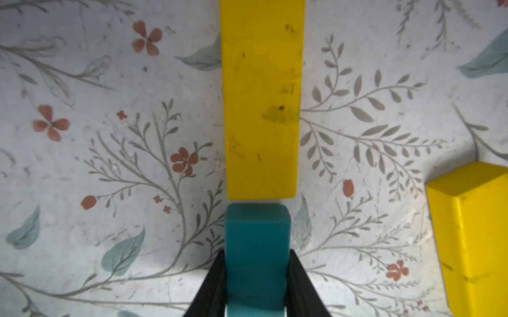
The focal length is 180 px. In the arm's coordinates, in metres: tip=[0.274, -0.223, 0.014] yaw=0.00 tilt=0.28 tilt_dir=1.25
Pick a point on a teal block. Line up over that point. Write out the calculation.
Teal block: pixel (258, 223)
Going straight down, the gripper lands at: (254, 259)
Offset right in the image ≈ 0.001 m
Offset up in the image ≈ 0.029 m
Image right, in the arm's axes = (cos(yaw), sin(yaw)) = (cos(0.00), sin(0.00)) = (1.000, 0.000)
Image up, in the arm's axes = (-sin(yaw), cos(yaw)) = (0.000, 1.000)
Move = offset right × image right + offset up × image up = 0.001 × (1.000, 0.000) + 0.029 × (0.000, 1.000) = (0.001, 0.029) m
New position = tip + move = (0.274, -0.223) + (0.001, 0.029) = (0.275, -0.194) m
Distance to move = √(0.001² + 0.029²) = 0.029 m
Lined up already (within 0.02 m)? 0.029 ≥ 0.02, so no
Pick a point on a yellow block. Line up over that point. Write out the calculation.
Yellow block: pixel (262, 25)
Going straight down, the gripper lands at: (254, 259)
Offset right in the image ≈ 0.002 m
Offset up in the image ≈ 0.098 m
Image right, in the arm's axes = (cos(yaw), sin(yaw)) = (cos(0.00), sin(0.00)) = (1.000, 0.000)
Image up, in the arm's axes = (-sin(yaw), cos(yaw)) = (0.000, 1.000)
Move = offset right × image right + offset up × image up = 0.002 × (1.000, 0.000) + 0.098 × (0.000, 1.000) = (0.002, 0.098) m
New position = tip + move = (0.274, -0.223) + (0.002, 0.098) = (0.276, -0.125) m
Distance to move = √(0.002² + 0.098²) = 0.098 m
Lined up already (within 0.02 m)? 0.098 ≥ 0.02, so no
